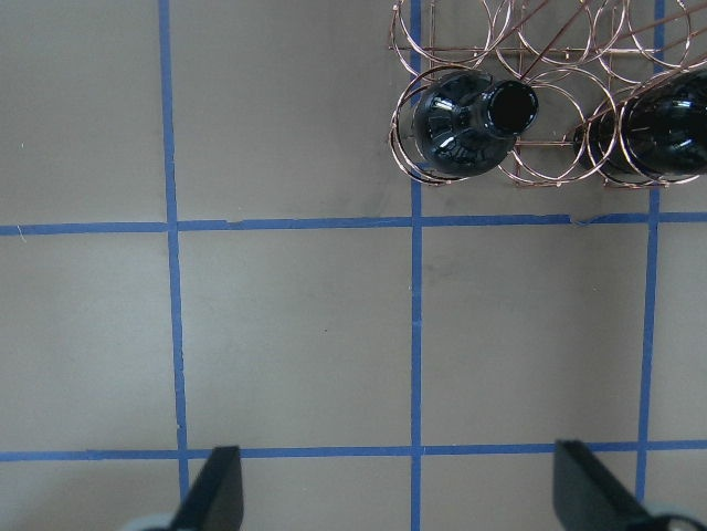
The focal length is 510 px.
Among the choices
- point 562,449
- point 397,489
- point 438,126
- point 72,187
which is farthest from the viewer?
point 397,489

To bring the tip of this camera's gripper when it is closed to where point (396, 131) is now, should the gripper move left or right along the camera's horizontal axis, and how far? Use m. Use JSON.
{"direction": "right", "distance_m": 0.025}

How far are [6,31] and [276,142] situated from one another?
28.3cm

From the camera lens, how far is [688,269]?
0.519 metres

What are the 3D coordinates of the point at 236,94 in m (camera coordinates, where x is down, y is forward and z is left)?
(-0.166, 0.500, 0.116)

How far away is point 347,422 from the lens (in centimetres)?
53.6

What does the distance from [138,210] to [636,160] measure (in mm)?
450

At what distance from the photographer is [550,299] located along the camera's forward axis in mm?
522

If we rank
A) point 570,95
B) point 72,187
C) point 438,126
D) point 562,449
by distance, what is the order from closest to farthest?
point 562,449, point 438,126, point 570,95, point 72,187

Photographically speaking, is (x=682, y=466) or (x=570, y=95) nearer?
(x=570, y=95)

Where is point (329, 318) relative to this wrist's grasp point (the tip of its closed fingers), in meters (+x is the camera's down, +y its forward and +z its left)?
(-0.004, 0.364, 0.038)

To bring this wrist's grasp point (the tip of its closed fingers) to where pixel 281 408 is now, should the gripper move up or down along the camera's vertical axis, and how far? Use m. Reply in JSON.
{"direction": "down", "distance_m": 0.091}

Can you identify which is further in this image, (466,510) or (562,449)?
(466,510)

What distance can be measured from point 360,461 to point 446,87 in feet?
1.263

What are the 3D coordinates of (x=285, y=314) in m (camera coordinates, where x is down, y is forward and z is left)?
(0.050, 0.524, 0.072)

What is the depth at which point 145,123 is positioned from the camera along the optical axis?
0.504 metres

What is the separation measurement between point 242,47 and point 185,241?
7.79 inches

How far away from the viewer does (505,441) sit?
0.538 meters

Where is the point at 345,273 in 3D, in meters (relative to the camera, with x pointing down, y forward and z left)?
(0.008, 0.520, 0.011)

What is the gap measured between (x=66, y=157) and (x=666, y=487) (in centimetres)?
70.7

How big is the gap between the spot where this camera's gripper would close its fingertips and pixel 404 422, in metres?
0.392

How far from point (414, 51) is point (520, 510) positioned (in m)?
0.485

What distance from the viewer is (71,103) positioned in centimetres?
50.2

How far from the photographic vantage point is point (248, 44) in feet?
1.624

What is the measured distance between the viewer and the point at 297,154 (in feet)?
1.662

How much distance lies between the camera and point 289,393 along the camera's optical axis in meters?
0.533

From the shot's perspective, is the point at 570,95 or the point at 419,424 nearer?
the point at 570,95
